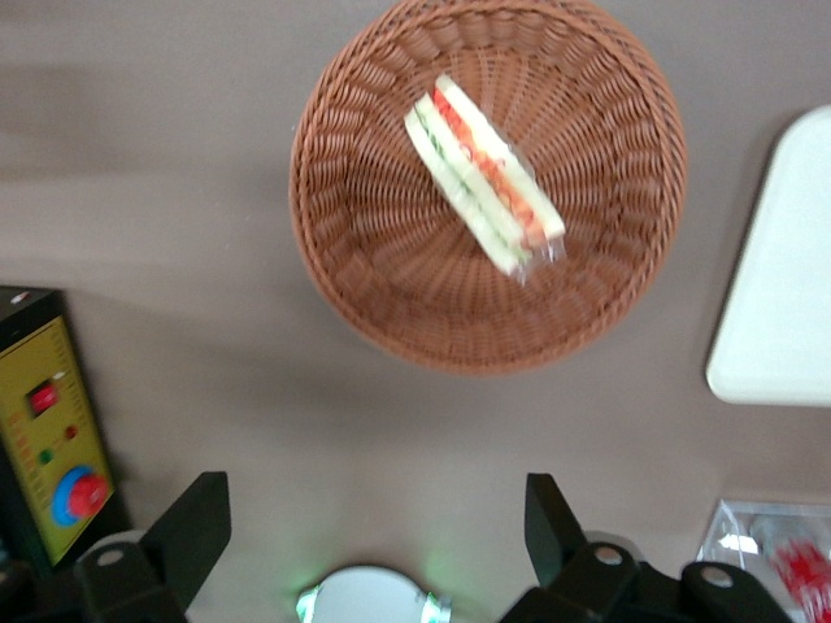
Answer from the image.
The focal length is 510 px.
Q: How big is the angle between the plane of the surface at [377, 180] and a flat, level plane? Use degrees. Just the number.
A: 5
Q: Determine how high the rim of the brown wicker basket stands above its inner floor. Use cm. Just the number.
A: 4.6
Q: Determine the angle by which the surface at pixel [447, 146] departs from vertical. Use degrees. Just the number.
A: 45
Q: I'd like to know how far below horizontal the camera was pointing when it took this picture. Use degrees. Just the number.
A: 64
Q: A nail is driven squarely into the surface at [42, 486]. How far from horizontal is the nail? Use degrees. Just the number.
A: 1
